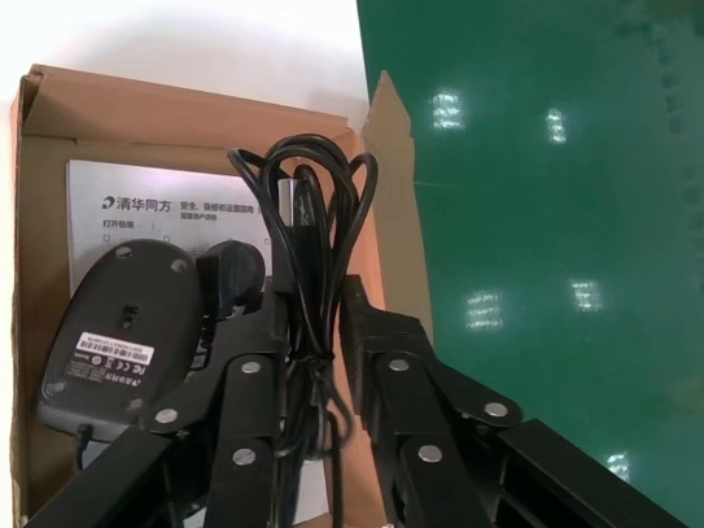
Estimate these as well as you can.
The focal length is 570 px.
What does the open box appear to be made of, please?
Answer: The open box appears to be made of brown cardboard.
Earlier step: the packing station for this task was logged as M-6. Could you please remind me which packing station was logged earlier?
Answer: Packing station M-6.
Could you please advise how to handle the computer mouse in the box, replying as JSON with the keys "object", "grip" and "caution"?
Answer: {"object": "computer mouse", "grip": "hold it gently by the sides of its body", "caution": "avoid lifting it by its cord or pressing hard on its underside"}
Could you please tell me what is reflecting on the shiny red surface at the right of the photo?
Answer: The shiny surface at the right is actually green, and it shows bright reflections that look like overhead lights.
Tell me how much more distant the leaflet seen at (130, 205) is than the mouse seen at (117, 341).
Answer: About 52 millimetres
